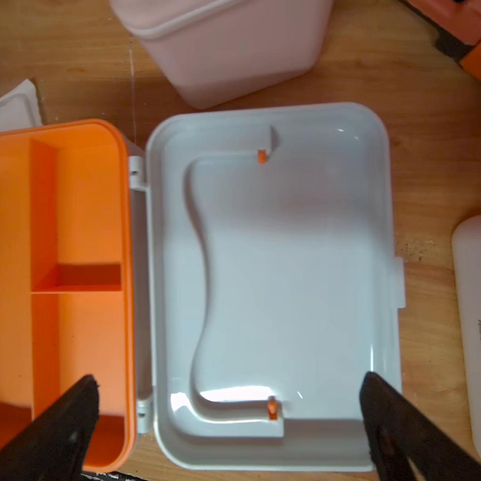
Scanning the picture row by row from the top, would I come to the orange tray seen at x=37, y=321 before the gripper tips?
yes
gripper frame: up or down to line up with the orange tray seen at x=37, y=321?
down
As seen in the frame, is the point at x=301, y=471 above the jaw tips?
no
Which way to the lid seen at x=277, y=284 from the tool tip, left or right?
right
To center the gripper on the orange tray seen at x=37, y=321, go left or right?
left
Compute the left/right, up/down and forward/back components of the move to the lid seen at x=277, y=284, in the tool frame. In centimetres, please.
right by 3.2 centimeters; down by 3.0 centimeters; forward by 9.8 centimeters
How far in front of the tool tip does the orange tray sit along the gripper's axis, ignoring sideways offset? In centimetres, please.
8.6 centimeters
